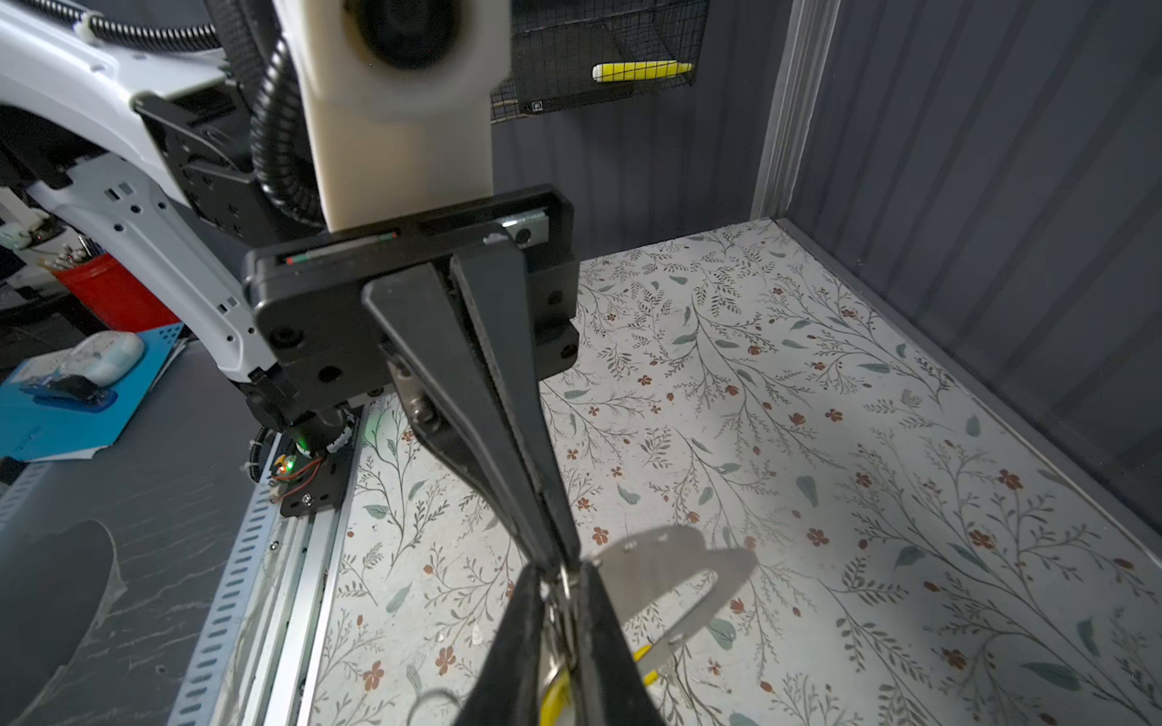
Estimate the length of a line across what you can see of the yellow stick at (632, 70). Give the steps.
True span ≈ 12.2 cm
Endpoints: (592, 73), (692, 68)
Span in pixels = √((692 − 592)² + (73 − 68)²) = 100 px
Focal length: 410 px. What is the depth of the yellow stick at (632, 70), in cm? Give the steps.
Depth = focal length × true span / span in pixels = 410 × 12.2 / 100 = 50.0 cm
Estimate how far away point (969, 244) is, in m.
0.467
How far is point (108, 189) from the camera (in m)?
0.316
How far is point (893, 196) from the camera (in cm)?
54.8
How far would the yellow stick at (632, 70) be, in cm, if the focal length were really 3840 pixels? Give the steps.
Depth = focal length × true span / span in pixels = 3840 × 12.2 / 100 = 468.5 cm
